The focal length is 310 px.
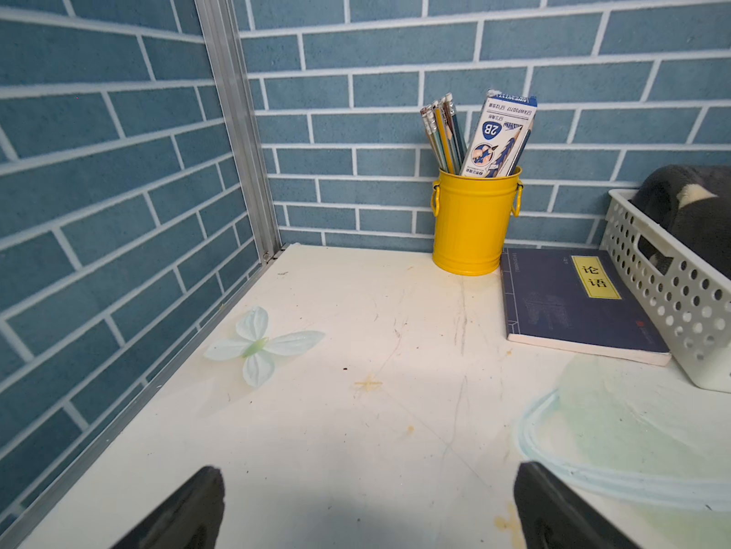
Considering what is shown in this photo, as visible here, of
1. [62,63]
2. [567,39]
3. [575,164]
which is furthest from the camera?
[575,164]

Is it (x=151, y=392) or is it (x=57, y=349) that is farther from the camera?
(x=151, y=392)

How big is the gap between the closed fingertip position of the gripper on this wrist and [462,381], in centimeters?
18.6

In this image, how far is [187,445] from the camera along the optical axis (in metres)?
0.230

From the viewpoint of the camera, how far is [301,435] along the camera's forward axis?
9.02 inches

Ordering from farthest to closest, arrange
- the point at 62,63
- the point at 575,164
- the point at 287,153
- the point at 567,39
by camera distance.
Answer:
the point at 287,153 → the point at 575,164 → the point at 567,39 → the point at 62,63

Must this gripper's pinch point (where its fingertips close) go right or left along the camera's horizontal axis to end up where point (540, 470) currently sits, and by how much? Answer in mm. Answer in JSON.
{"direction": "right", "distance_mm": 48}

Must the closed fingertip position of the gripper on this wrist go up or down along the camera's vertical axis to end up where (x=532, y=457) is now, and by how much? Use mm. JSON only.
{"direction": "down", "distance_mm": 64}

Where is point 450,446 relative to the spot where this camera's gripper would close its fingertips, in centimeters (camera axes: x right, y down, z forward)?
(5.8, 6.2, 12.1)

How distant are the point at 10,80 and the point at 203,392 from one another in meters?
0.256

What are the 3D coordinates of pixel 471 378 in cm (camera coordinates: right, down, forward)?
(9.2, 8.5, 26.1)

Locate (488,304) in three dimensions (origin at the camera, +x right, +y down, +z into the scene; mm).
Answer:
(139, 32, 341)

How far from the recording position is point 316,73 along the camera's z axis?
43.0 centimetres

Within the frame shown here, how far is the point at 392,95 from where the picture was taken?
0.420m

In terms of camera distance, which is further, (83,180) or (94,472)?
(83,180)

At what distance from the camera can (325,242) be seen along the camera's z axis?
548mm

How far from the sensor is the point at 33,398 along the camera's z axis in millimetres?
251

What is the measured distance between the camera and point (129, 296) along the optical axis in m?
0.324

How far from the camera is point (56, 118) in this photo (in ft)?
0.843

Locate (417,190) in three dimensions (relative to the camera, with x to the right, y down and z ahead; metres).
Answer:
(0.080, -0.118, 0.469)

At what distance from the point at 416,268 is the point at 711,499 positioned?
1.008 feet

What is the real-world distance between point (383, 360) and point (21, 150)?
12.56 inches

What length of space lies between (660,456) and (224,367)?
34.8 cm

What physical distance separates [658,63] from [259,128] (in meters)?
0.508

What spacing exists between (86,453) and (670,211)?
0.637 metres

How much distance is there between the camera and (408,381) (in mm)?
263

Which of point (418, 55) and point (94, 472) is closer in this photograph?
point (94, 472)
